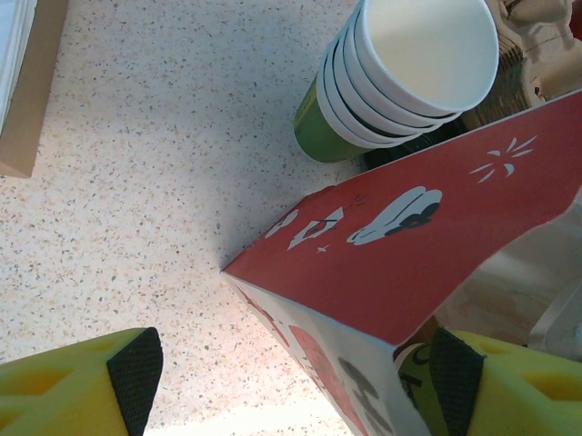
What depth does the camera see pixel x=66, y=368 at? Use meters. That's 0.070 meters.
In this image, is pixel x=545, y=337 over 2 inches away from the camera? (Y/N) Y
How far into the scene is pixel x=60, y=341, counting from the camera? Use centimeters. Maybe 27.3 centimeters.
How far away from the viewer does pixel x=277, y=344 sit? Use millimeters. Depth: 321 millimeters.
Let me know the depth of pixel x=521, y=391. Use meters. Its depth is about 0.061 meters.
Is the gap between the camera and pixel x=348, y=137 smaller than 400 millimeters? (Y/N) Y
